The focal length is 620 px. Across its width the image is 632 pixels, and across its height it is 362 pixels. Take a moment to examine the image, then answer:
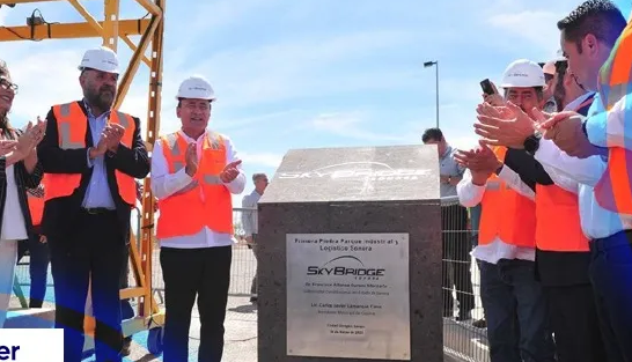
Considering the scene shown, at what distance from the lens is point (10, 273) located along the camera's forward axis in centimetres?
384

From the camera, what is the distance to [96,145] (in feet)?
13.3

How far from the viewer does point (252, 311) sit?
8.44 meters

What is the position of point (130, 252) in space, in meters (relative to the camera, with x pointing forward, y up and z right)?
(5.99, -0.71, -1.84)

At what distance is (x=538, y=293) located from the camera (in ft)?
11.4

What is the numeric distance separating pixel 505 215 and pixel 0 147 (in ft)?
9.50

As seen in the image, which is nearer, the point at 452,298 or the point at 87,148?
the point at 87,148

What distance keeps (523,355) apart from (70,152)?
3038 mm

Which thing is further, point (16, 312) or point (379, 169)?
point (16, 312)

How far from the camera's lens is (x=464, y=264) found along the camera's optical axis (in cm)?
499

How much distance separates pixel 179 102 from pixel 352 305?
1.90m

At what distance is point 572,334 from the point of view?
298 centimetres

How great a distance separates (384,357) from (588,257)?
140 cm

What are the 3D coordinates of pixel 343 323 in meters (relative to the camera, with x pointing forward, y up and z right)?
(3.86, -0.89, 0.17)

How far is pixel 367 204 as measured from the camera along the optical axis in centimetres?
389

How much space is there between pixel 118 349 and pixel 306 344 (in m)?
1.32

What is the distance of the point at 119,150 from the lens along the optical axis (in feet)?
13.4

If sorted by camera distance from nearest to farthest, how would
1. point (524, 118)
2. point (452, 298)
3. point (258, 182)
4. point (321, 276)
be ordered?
point (524, 118) < point (321, 276) < point (452, 298) < point (258, 182)

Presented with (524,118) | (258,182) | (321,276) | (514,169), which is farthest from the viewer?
(258,182)

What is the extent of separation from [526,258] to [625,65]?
1631 mm

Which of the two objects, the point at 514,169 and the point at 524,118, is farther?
the point at 514,169

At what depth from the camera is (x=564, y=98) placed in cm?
350

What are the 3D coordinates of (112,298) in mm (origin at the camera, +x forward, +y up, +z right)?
(4111, -804, -1382)
